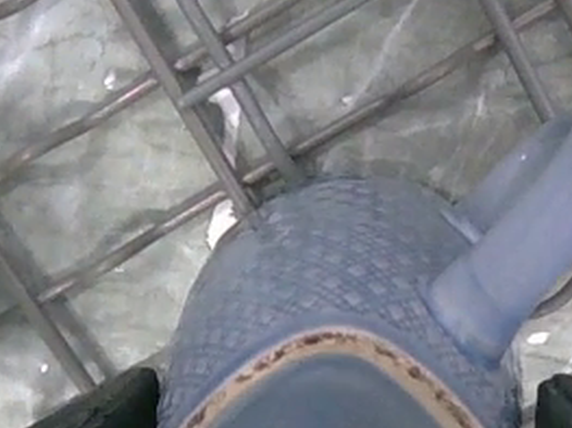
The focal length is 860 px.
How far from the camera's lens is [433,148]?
19.7cm

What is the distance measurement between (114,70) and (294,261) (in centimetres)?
9.4

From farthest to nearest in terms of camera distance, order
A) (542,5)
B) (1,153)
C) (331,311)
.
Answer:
(1,153) → (542,5) → (331,311)

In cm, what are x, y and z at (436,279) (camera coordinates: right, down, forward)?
(2.2, 0.9, 12.3)

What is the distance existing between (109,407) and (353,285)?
0.04m

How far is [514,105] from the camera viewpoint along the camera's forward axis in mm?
193

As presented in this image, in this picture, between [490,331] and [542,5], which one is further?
[542,5]

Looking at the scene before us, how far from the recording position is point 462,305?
119 mm

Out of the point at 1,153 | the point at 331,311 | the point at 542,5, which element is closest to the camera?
the point at 331,311

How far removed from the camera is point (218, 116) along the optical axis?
20.2 centimetres

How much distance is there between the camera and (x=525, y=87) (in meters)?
0.19

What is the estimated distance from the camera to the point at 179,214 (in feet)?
0.68

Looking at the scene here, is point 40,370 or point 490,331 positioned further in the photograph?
point 40,370

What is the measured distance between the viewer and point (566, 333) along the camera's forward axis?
202 millimetres

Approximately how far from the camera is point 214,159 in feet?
0.67

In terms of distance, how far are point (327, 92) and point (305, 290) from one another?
3.48 inches

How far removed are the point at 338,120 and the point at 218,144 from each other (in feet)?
0.09

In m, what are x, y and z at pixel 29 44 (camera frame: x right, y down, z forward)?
(-0.057, -0.038, 0.203)

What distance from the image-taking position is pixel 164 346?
214mm

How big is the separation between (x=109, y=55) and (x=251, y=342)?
0.356ft

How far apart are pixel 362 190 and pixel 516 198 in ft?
0.10

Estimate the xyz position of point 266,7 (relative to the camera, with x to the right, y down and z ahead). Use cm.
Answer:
(-0.4, -4.5, 19.5)
